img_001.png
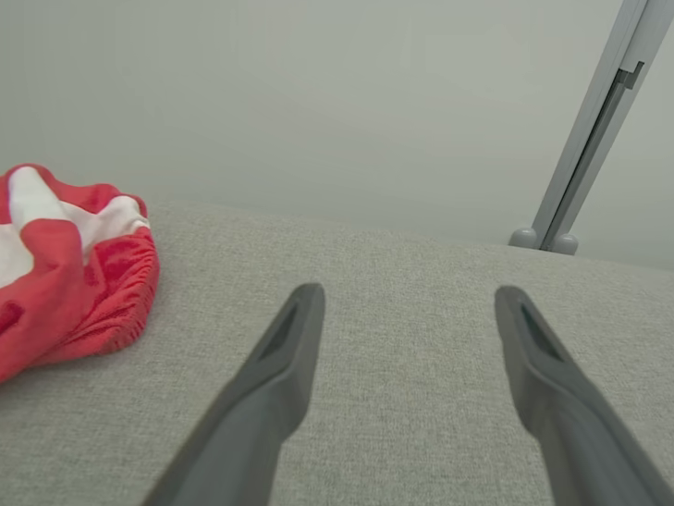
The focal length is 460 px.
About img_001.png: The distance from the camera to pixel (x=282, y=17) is 563 mm.
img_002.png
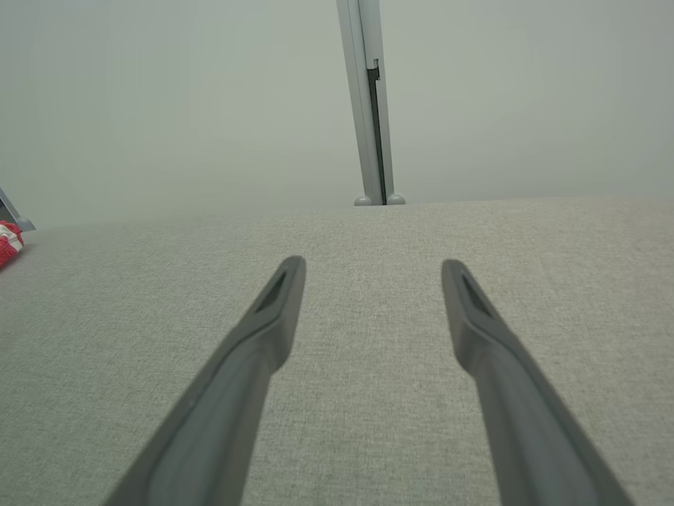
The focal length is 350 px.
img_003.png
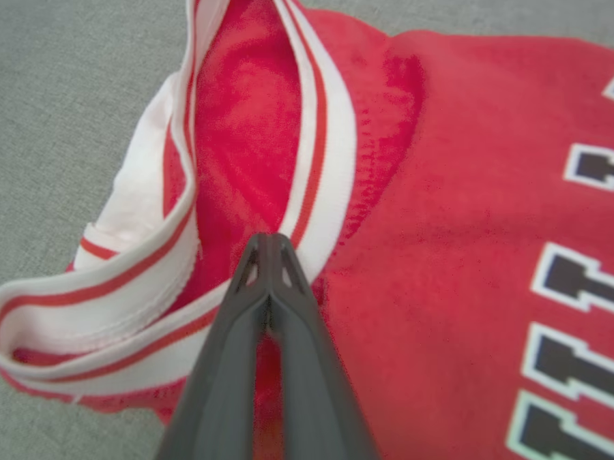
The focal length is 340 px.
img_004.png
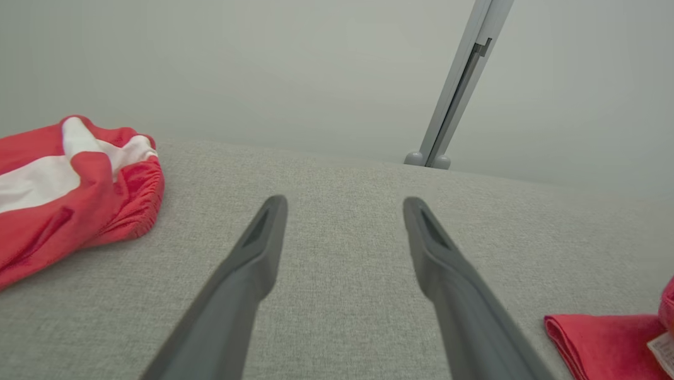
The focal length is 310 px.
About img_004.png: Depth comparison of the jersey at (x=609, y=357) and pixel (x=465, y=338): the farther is the jersey at (x=609, y=357).
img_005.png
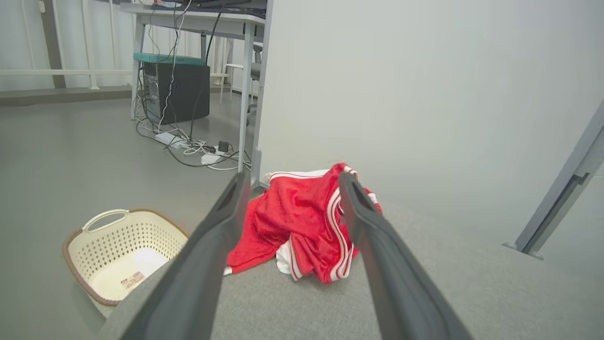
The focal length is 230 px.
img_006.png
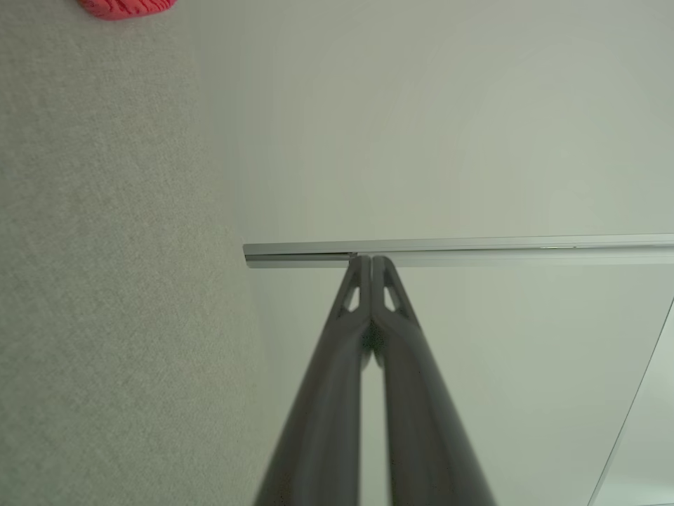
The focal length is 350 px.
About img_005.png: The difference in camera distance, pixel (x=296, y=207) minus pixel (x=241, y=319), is 96 mm.
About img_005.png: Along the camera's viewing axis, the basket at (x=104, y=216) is 646 mm out.
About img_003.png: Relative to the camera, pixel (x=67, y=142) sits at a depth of 147 mm.
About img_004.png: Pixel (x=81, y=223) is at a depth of 195 mm.
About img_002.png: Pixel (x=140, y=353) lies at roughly 274 mm from the camera.
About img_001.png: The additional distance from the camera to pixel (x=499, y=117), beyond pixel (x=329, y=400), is 365 mm.
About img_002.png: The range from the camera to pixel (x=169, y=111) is 735 mm.
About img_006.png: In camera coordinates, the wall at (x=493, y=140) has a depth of 605 mm.
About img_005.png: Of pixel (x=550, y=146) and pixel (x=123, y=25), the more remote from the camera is pixel (x=123, y=25).
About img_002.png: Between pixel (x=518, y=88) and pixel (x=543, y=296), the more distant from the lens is pixel (x=518, y=88).
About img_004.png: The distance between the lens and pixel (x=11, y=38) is 557 mm.
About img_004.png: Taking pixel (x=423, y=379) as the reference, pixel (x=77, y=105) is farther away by 454 mm.
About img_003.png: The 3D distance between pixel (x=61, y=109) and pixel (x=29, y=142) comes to 23 mm.
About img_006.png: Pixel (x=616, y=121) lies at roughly 545 mm from the camera.
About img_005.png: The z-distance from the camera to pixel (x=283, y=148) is 1007 mm.
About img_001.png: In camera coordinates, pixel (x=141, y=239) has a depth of 273 mm.
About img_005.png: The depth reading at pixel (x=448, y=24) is 616 mm.
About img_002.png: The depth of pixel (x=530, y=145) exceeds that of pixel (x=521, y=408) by 531 mm.
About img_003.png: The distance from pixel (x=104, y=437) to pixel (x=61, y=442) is 18 mm.
